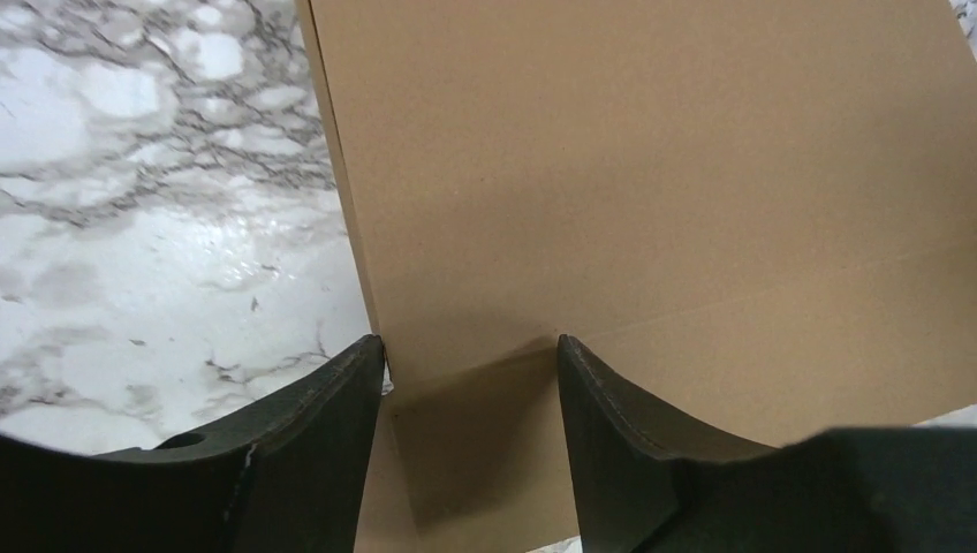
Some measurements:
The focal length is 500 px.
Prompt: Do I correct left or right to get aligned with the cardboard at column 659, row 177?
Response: right

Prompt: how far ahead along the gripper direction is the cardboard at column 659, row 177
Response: 6.1 cm

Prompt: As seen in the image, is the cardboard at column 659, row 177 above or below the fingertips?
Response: above

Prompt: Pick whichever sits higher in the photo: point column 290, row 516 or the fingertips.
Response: the fingertips

